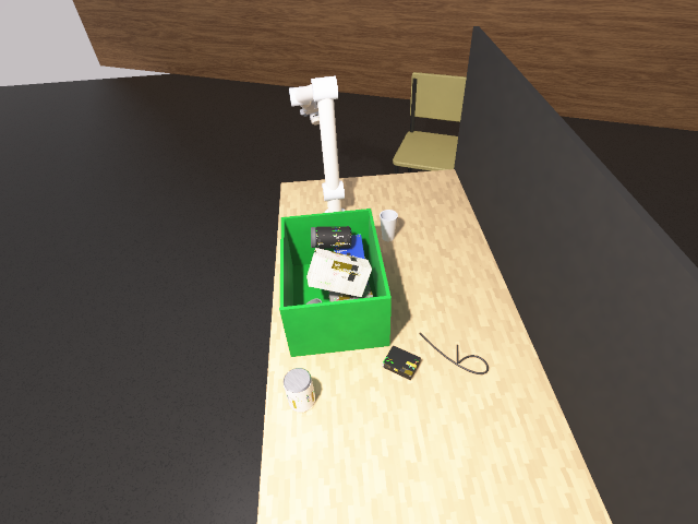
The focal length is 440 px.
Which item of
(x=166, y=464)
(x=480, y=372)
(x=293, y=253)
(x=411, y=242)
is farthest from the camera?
(x=166, y=464)

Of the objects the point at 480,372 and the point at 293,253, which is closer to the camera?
the point at 480,372

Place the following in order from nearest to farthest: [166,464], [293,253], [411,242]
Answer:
[293,253], [411,242], [166,464]

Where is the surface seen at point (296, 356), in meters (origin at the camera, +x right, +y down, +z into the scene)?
(-0.159, 0.283, 1.329)

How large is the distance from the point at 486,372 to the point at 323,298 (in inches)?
22.20

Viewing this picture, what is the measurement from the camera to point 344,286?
1.320 metres

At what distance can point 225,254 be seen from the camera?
2.885 metres

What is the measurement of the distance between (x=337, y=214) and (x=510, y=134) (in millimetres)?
592

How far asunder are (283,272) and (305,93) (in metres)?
0.676

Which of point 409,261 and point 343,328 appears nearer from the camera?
point 343,328

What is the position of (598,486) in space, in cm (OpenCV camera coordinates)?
(57.6, 51.8, 102.3)

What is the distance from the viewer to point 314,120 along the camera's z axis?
1.957 m

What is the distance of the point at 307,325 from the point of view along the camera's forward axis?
1234 mm

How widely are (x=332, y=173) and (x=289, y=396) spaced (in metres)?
0.816

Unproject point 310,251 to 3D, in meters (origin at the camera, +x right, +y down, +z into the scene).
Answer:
(-0.137, -0.037, 1.568)

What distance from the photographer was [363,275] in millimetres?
1314

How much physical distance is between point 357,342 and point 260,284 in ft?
4.867

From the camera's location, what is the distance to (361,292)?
52.66 inches

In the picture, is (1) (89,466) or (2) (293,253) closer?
(2) (293,253)

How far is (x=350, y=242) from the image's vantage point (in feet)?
4.622

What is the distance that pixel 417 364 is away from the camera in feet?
4.139

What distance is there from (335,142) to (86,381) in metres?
1.788

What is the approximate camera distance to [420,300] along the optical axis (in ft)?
4.806
